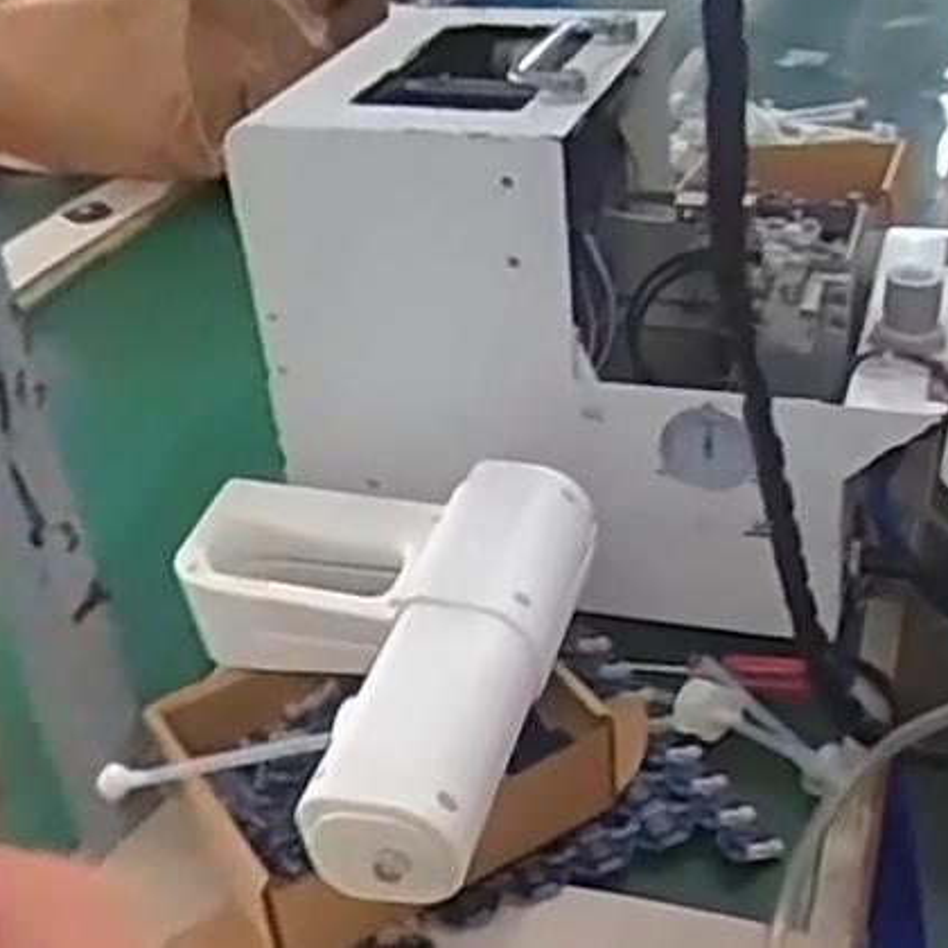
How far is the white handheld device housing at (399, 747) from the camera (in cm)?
59.9
